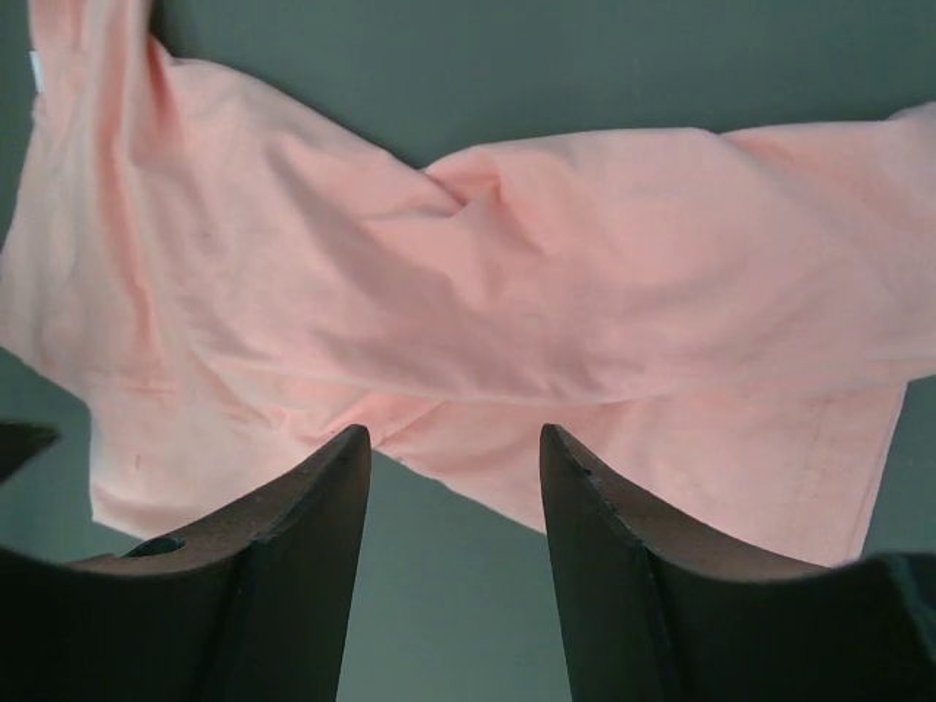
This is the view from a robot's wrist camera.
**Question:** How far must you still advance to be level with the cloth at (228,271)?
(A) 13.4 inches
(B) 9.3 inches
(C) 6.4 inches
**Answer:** (C) 6.4 inches

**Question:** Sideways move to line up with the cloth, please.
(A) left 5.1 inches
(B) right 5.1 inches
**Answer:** (A) left 5.1 inches

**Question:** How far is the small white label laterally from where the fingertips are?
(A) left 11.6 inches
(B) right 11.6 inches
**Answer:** (A) left 11.6 inches

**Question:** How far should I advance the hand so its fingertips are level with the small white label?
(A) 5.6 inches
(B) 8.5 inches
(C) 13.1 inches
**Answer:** (C) 13.1 inches

